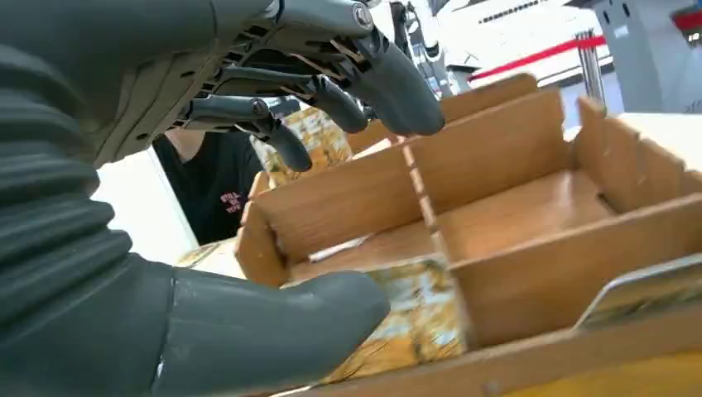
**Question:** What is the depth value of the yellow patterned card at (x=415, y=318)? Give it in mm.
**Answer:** Roughly 114 millimetres.

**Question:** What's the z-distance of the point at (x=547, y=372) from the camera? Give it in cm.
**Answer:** That's 11.4 centimetres.

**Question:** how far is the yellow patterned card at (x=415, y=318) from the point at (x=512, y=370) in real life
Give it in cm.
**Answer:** ~3.6 centimetres

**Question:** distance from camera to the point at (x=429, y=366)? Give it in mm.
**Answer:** Close to 117 millimetres.

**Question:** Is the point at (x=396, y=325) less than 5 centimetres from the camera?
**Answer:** No

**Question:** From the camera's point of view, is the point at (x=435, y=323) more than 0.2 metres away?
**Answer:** No

